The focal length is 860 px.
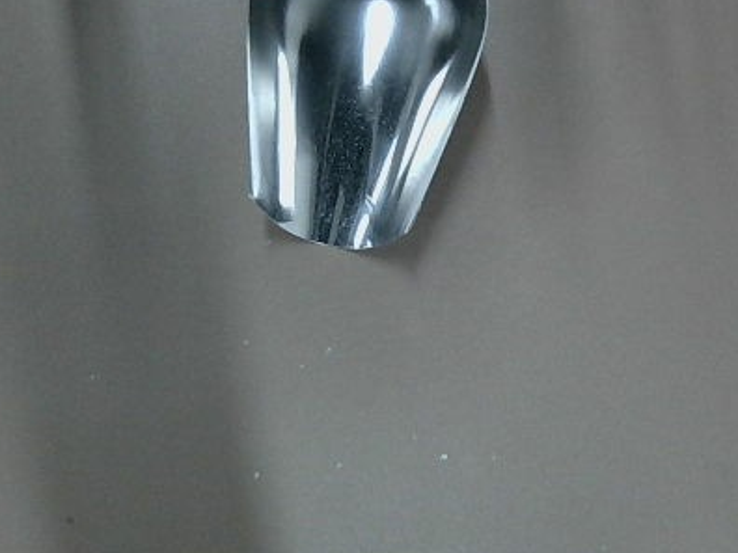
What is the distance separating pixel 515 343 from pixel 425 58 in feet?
0.429

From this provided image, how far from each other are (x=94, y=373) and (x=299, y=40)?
0.551 ft

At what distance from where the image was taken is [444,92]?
0.354 meters

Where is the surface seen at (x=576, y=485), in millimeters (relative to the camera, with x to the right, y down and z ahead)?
(93, 93, 382)

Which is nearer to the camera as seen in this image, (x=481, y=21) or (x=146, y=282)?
(x=481, y=21)

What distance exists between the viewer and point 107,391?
1.266 ft

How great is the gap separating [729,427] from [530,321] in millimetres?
103

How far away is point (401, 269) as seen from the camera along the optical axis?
15.09 inches

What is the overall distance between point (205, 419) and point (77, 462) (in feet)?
0.186

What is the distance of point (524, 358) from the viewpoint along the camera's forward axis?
1.254 feet

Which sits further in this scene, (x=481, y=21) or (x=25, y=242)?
(x=25, y=242)

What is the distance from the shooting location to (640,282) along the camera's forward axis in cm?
38.1

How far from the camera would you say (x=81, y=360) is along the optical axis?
15.20 inches

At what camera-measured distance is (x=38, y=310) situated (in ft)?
1.267

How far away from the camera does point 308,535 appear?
384mm

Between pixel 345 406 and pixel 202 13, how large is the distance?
0.607ft

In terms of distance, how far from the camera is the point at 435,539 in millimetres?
383

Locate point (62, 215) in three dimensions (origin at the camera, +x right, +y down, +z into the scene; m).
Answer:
(-0.132, -0.027, 0.386)

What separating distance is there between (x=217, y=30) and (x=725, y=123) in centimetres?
23.4

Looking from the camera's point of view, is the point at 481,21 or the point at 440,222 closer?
the point at 481,21

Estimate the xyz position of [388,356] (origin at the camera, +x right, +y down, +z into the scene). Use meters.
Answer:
(0.009, 0.035, 0.383)
